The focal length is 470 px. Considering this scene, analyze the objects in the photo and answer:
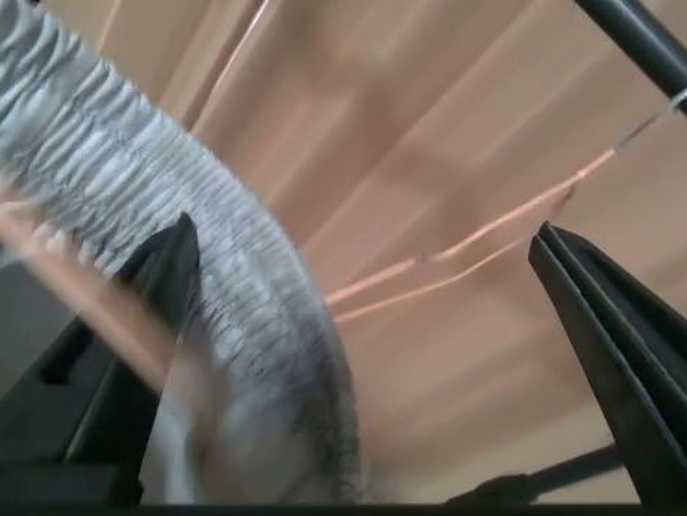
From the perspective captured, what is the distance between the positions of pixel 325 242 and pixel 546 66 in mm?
400

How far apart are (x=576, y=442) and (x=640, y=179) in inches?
17.68

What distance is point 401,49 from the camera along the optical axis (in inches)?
22.54

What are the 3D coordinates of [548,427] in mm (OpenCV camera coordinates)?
(338, 280, 767)

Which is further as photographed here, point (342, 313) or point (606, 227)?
point (342, 313)

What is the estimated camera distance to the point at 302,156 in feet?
2.296

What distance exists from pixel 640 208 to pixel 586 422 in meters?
0.366

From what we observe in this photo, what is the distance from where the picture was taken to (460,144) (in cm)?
60.4

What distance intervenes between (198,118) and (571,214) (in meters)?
0.566

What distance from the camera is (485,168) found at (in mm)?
607

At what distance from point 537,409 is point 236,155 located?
63.8cm

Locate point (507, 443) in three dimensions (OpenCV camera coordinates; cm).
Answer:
(28.7, 32.5, 81.5)

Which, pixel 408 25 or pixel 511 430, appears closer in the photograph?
pixel 408 25

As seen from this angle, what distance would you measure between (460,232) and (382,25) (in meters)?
0.292

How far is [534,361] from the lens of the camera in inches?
27.91

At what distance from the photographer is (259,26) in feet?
2.050

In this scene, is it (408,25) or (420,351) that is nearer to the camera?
(408,25)

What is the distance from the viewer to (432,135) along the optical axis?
0.612 metres

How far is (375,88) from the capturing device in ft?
1.993

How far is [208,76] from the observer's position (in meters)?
0.691

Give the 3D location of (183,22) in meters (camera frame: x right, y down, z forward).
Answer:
(-0.232, -0.342, 0.662)
